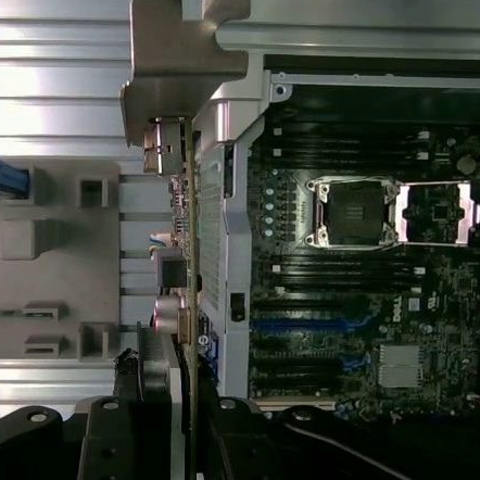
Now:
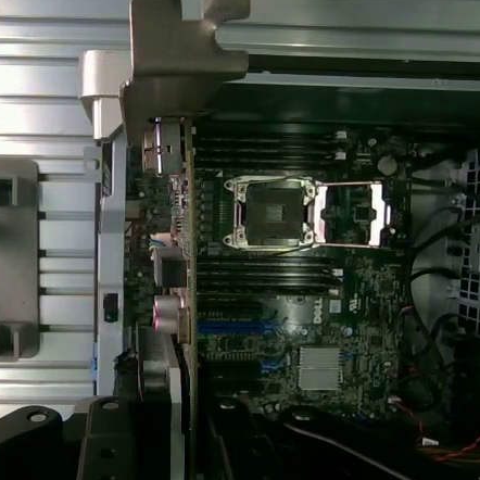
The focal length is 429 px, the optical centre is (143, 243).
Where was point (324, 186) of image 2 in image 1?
[405, 185]
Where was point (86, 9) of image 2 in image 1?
hidden
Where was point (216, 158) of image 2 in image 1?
[298, 158]
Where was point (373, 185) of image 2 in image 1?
[460, 184]
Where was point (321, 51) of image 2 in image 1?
[398, 52]
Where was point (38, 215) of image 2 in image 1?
[119, 216]
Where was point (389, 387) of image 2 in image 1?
[467, 384]
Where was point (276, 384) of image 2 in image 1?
[356, 382]
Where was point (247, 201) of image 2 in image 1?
[328, 201]
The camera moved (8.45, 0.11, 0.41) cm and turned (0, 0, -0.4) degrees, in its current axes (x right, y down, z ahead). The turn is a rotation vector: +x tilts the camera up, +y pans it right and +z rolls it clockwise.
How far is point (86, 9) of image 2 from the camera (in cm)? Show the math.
In image 1: hidden, so can't triangulate
Estimated depth ≈ 43.9 cm
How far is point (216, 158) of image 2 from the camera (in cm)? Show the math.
In image 1: (298, 158)
Lens distortion: small
Corrected for the turn = (298, 158) rotated by (0, 0, 0.4) degrees = (299, 159)
Shift in x = 299 - 216 = 83 px
Pixels from centre = 299 - 143 = 156 px
Depth = (focal length · move right - pixels from centre · move ahead) / shift = (429 · 8.45 - 156 · 0.41) / 83 = (3625.05 - 63.96) / 83 = 3561.09 / 83 = 42.9 cm
